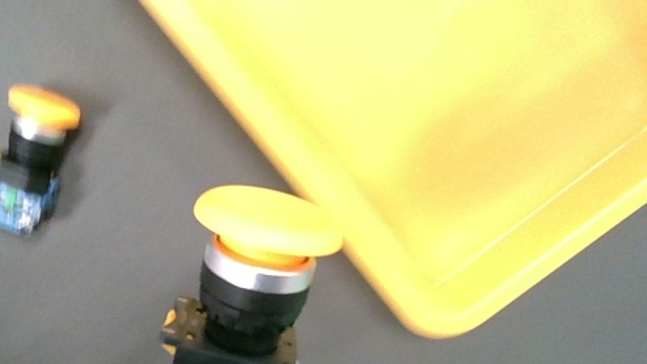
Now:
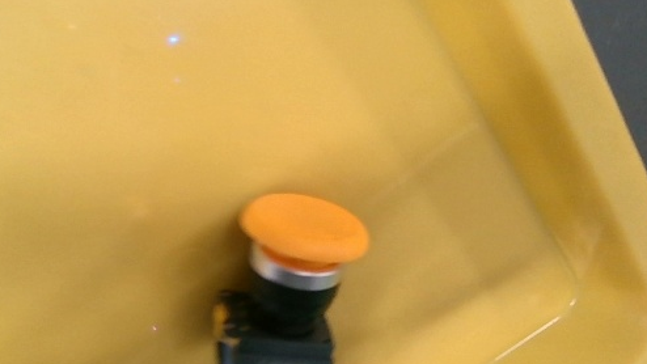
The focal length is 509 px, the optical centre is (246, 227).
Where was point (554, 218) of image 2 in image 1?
out of view
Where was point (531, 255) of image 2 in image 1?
out of view
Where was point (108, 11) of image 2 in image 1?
out of view
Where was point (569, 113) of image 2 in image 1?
out of view
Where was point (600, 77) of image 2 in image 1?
out of view
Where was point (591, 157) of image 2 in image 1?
out of view
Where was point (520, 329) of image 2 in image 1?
out of view
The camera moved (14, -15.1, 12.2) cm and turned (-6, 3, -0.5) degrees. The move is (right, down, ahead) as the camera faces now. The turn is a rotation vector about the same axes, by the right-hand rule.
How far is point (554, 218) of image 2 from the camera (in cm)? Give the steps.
Match in image 1: out of view, so can't triangulate
Depth ≈ 18.2 cm
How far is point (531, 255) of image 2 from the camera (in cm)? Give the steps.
Match in image 1: out of view, so can't triangulate
Depth ≈ 19.0 cm
